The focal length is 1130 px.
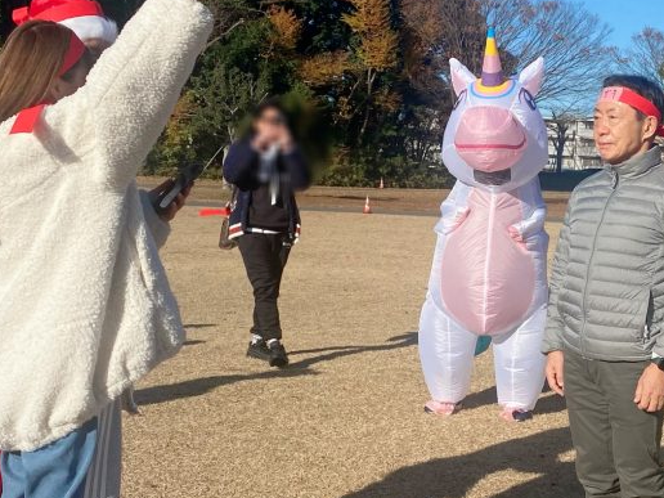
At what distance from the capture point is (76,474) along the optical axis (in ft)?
8.99

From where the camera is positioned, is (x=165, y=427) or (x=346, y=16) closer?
(x=346, y=16)

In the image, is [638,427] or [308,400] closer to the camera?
[638,427]

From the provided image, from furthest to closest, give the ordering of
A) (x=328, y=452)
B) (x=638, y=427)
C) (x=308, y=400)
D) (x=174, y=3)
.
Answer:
(x=308, y=400) > (x=328, y=452) > (x=638, y=427) > (x=174, y=3)

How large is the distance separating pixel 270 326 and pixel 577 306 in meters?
4.96

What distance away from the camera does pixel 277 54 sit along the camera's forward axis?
3.28 m

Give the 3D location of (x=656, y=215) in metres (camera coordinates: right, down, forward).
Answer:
(1.10, -0.11, 3.77)

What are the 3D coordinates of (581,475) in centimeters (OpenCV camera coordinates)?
(91, 83, 403)

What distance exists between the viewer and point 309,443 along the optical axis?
6444 mm

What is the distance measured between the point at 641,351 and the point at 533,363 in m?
3.28

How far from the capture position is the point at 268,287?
8621 mm

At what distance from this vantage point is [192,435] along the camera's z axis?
6.53 meters

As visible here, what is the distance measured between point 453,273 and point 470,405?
1.17 metres

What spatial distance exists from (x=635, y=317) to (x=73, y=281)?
1.96 m

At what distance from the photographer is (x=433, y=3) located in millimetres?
6455

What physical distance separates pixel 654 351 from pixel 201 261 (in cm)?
1270

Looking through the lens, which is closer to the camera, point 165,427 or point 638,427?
point 638,427

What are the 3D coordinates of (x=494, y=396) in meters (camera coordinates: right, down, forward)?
(1.14, 1.04, 7.86)

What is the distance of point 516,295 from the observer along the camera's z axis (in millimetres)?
6745

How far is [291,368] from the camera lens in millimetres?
8681

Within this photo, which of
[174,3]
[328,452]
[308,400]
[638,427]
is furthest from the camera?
[308,400]

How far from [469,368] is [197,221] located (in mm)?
16298

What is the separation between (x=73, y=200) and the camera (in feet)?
8.46
